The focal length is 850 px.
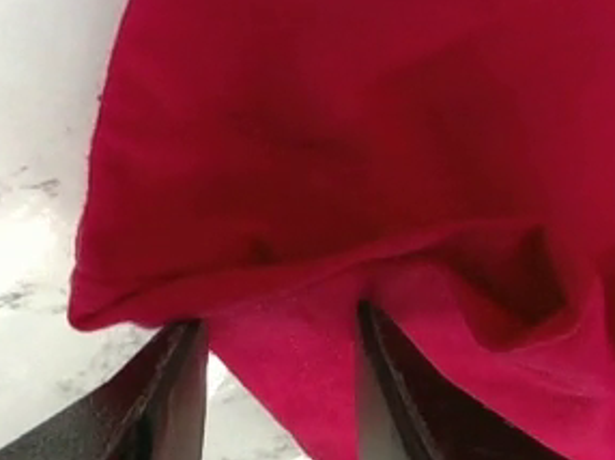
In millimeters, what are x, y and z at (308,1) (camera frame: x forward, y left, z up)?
(125, 0, 34)

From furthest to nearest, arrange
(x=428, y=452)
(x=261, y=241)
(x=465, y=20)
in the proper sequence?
(x=261, y=241) > (x=465, y=20) > (x=428, y=452)

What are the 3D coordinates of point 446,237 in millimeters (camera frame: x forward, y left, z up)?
(150, -24, -1)

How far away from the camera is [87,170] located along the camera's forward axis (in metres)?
0.144

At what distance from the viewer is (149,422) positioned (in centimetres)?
9.3

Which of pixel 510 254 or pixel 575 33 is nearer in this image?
pixel 575 33

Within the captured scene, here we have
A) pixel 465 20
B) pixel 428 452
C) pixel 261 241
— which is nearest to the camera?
pixel 428 452

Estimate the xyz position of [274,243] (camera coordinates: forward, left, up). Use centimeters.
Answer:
(15.2, 0.6, -0.3)

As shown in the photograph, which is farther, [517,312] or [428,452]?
[517,312]

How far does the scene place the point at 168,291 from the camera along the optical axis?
0.498 ft

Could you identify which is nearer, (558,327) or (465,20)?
(465,20)

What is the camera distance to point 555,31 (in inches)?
5.24

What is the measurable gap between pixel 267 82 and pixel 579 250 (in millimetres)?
68

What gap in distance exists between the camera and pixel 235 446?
0.653ft

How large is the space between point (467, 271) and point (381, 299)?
0.017 metres

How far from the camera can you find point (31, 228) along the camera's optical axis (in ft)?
0.498

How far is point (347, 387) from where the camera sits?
17.5 cm

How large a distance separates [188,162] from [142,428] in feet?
0.193

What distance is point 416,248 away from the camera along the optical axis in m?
0.150

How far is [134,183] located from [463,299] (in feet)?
0.207

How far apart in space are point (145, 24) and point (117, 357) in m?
0.079

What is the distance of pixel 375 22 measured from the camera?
0.421 feet
